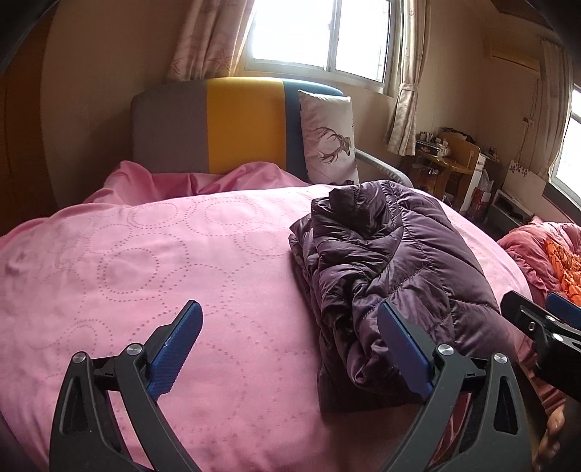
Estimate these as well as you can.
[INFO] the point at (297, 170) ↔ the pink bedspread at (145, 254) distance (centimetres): 93.9
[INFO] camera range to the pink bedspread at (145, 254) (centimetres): 30.5
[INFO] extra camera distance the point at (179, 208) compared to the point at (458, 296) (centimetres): 27.5
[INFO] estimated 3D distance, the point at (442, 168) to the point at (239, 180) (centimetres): 158.3
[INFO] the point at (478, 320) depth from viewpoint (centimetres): 13.3
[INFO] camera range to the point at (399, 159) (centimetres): 173.7
